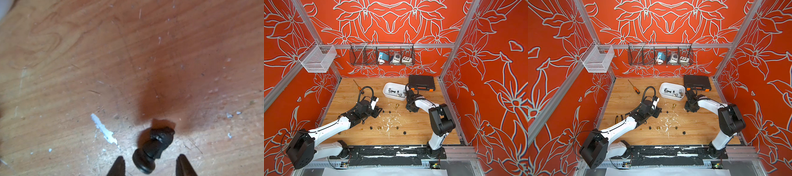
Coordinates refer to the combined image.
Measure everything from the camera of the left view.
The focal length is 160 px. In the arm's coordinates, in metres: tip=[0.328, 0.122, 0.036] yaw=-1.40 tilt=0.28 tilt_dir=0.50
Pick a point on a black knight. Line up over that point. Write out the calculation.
Black knight: at (157, 144)
Going straight down, the gripper lands at: (154, 150)
Gap right in the image ≈ 0.002 m
Gap up in the image ≈ 0.004 m
Image right, in the arm's axes = (cos(yaw), sin(yaw)) = (cos(-1.40), sin(-1.40)) = (0.170, -0.985)
Image up, in the arm's axes = (-sin(yaw), cos(yaw)) = (0.985, 0.170)
Move = gap right * image right + gap up * image up = 0.002 * (0.170, -0.985) + 0.004 * (0.985, 0.170) = (0.004, -0.001) m
Goal = tip + move = (0.328, 0.122) + (0.004, -0.001) = (0.332, 0.121) m
Distance to move = sqrt(0.004^2 + (-0.001)^2) = 0.004 m
Lined up before moving (within 0.02 m)? 0.004 < 0.02, so yes
